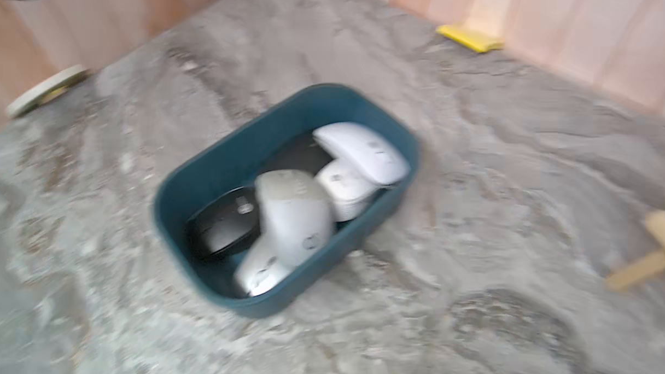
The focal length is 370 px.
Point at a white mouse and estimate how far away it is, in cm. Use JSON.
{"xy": [349, 142], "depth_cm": 39.0}
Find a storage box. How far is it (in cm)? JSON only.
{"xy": [225, 169], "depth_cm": 39.6}
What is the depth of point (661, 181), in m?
0.416
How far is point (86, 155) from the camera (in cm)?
47.0
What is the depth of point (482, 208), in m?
0.405
